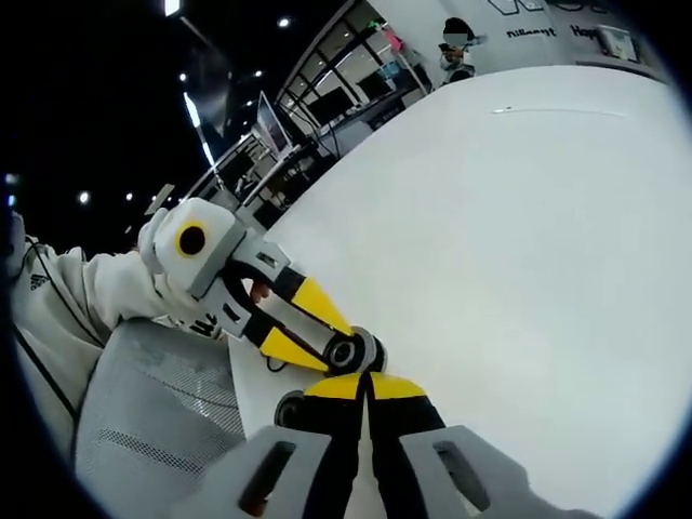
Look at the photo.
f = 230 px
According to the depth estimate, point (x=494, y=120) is 26.2 cm from the camera.
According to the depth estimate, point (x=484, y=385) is 9.1 cm from the camera.
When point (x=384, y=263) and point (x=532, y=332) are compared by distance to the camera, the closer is point (x=532, y=332).
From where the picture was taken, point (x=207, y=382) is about 22.5 cm away.
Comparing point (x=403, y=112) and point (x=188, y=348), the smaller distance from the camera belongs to point (x=188, y=348).
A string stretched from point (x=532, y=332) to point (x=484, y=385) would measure 3.8 cm.
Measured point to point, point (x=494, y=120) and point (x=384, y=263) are 30.7 cm apart.
